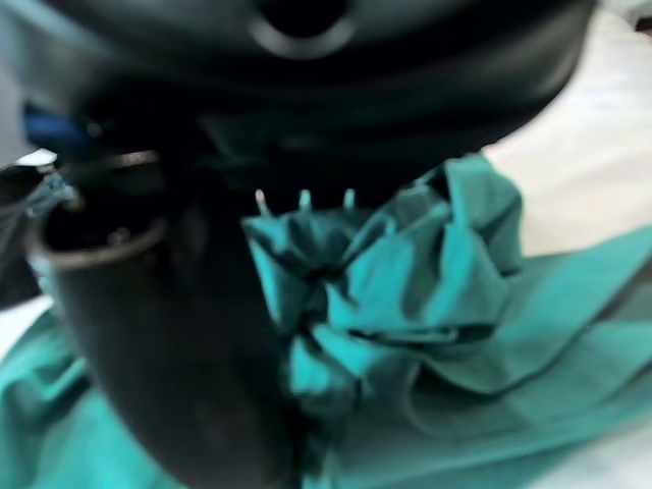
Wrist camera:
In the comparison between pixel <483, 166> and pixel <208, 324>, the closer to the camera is pixel <208, 324>.
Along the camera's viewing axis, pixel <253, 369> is 8.9 centimeters out.
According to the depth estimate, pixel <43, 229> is 6.8 centimeters from the camera.
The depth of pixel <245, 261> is 7.5 centimeters.
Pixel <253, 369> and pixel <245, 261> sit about 3.4 centimeters from each other.
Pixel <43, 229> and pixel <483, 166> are 19.4 centimeters apart.
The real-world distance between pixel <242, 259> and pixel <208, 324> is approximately 1.9 centimeters.
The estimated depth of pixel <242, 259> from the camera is 7.5 centimeters.
